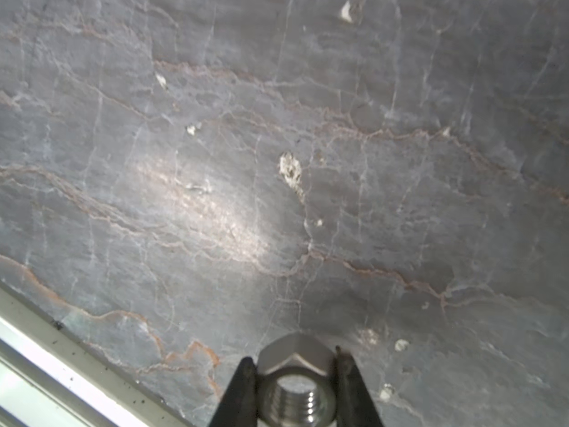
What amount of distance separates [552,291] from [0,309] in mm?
220

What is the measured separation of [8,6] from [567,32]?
194 mm

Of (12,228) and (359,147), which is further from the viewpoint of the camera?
(12,228)

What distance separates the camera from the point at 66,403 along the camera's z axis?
0.476ft

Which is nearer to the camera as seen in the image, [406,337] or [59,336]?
[406,337]

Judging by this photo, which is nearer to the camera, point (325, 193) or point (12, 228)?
point (325, 193)

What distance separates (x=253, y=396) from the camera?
8.1 centimetres

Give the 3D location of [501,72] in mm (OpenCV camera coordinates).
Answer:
(71, -43, 96)

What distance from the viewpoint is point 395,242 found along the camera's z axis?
0.367 feet

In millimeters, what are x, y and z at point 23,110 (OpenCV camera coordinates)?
(-102, -38, 123)

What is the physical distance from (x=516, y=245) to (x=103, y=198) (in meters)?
0.156

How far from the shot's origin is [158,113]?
0.378ft

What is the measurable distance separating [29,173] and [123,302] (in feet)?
0.202

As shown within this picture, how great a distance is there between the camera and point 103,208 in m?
0.126

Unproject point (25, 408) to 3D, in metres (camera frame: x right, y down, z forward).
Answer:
(-0.116, 0.082, 0.147)

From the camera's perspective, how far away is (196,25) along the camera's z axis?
107 mm

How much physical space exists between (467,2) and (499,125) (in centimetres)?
3.8

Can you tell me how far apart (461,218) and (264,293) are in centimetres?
7.7

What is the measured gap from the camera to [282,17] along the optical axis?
10.2 centimetres

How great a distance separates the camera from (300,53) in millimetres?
104

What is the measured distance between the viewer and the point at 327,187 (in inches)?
4.39
